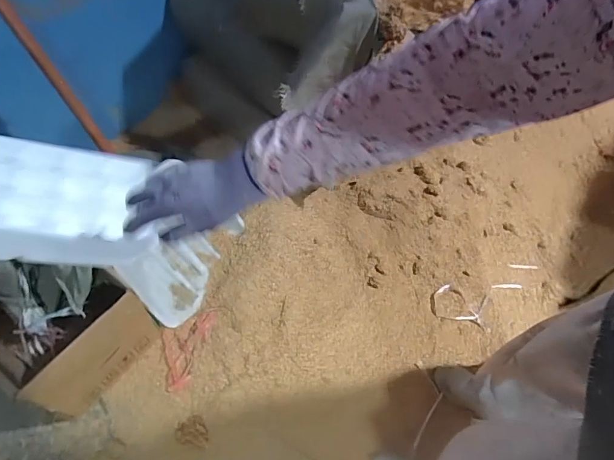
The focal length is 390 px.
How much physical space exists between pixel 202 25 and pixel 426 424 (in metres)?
1.465

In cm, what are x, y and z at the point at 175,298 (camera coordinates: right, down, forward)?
(-42.4, 22.2, 125.5)

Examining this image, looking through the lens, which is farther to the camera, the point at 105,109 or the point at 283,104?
the point at 105,109

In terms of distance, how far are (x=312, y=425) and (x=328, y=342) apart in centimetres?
23.8

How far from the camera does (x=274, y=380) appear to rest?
3.771ft

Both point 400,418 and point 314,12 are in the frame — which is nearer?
point 314,12

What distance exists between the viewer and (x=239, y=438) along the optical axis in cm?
106.9

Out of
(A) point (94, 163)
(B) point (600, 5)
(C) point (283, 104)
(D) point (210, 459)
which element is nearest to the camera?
(B) point (600, 5)

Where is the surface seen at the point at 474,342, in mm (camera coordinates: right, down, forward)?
(532, 356, 1233)

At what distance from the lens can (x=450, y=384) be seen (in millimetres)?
1126

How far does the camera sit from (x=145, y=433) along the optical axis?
107.7cm

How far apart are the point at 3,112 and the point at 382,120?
1174 mm

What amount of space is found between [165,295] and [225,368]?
11.94 inches

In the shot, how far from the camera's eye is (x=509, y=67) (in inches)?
10.54

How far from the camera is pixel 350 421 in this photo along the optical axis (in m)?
1.109

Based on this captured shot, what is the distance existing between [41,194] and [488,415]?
107.4 cm

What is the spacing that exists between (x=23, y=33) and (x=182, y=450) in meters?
1.084

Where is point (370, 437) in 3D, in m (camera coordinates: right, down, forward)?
(0.177, 0.576, 1.085)

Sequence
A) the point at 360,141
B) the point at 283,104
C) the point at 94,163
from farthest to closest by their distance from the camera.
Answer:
the point at 283,104 → the point at 94,163 → the point at 360,141

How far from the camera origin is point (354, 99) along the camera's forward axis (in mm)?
329

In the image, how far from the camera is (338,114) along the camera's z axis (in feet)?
1.093

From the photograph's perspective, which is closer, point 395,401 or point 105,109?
point 395,401

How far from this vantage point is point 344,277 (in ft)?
4.527
